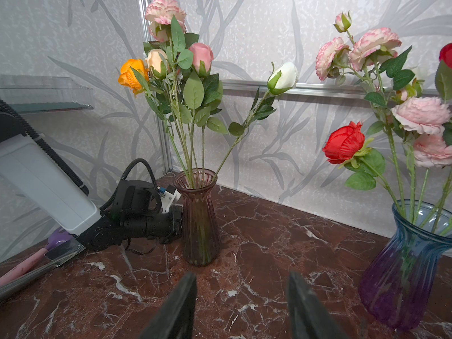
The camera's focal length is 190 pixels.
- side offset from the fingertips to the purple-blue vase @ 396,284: right 0.290 metres
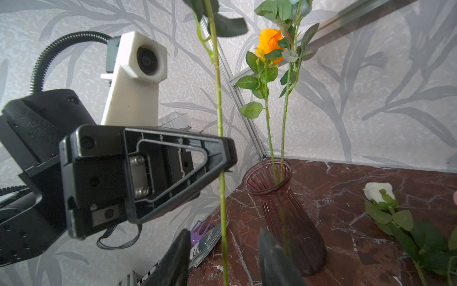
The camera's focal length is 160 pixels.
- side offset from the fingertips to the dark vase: right 0.156 metres
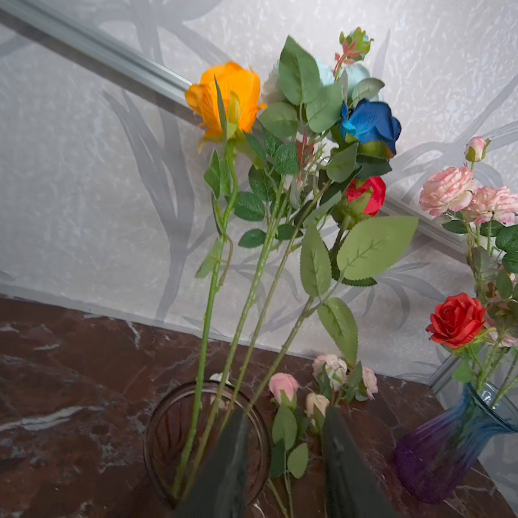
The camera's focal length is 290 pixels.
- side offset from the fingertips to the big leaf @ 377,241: right 0.079 metres
